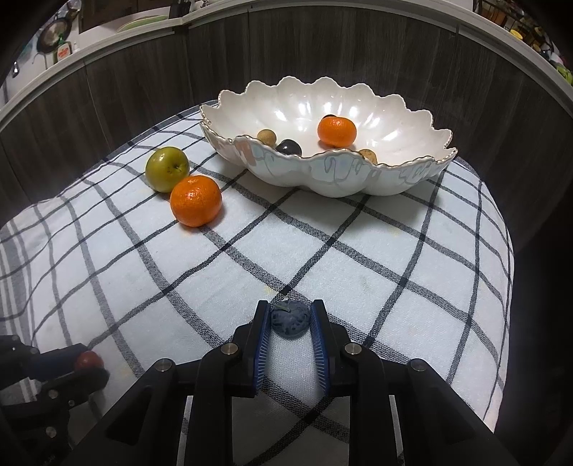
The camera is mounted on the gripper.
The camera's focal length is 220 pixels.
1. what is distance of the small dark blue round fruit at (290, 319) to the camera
About 11.4 cm
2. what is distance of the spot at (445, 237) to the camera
About 16.6 cm
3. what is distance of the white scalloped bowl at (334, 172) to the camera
About 13.8 cm
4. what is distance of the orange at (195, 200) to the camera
About 15.9 cm
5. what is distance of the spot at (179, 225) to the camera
About 17.9 cm
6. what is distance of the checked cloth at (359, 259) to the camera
About 15.5 cm
